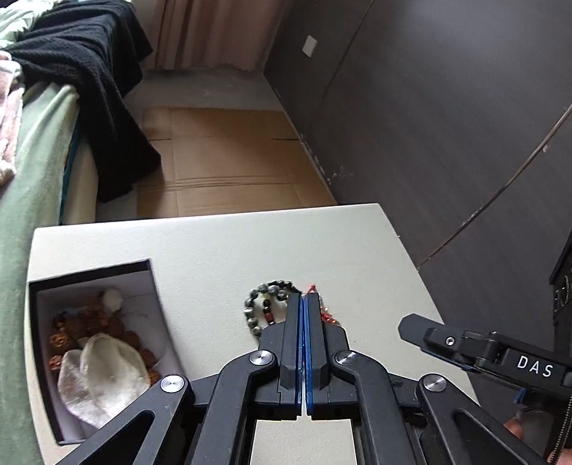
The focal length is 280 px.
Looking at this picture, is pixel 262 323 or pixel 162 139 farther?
pixel 162 139

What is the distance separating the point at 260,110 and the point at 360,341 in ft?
4.01

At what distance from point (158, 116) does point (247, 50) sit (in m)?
0.63

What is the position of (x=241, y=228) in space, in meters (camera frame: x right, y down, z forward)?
(-0.046, -0.004, 0.296)

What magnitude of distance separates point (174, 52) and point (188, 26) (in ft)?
0.50

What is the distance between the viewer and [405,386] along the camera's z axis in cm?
6.6

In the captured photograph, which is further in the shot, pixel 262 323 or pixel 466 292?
pixel 466 292

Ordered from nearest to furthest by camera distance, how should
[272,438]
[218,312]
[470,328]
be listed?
[272,438] → [218,312] → [470,328]

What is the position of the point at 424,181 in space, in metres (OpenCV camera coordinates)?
(0.363, -0.135, 0.675)

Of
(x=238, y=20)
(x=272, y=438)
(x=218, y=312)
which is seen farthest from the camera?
(x=238, y=20)

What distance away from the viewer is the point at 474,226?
552 mm

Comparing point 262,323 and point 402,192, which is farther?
point 402,192

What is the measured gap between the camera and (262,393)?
0.07m

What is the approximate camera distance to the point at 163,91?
113.8cm

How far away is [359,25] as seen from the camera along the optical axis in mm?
779

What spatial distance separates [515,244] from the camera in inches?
18.11

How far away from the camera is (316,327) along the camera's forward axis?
0.09 metres

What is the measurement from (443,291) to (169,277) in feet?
2.18

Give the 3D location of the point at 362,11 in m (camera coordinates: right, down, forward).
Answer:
(0.257, -0.776, 0.747)

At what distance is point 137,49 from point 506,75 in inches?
44.81

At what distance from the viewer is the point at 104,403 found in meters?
0.14

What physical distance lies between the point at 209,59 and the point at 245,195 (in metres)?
0.90

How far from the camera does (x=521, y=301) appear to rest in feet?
1.46
